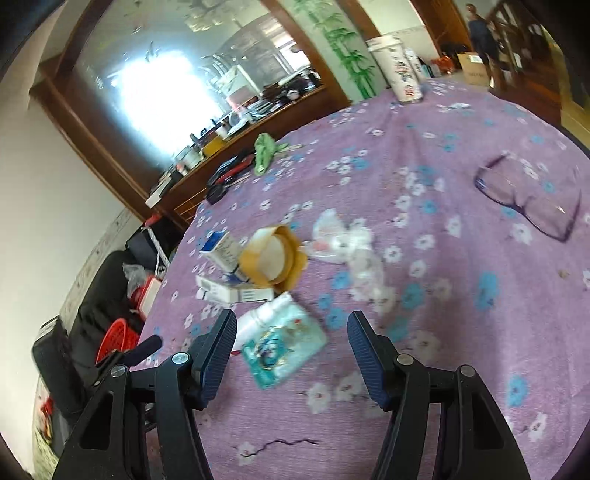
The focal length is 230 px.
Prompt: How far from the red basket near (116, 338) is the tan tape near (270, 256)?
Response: about 22.6 inches

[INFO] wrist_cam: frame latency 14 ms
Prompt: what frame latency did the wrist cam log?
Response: 14 ms

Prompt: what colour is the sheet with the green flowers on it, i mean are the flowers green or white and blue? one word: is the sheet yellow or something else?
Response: Purple

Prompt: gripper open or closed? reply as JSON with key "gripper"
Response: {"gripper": "open"}

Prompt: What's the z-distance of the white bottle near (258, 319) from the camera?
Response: about 8.8 inches

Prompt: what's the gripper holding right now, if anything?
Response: nothing, it's empty

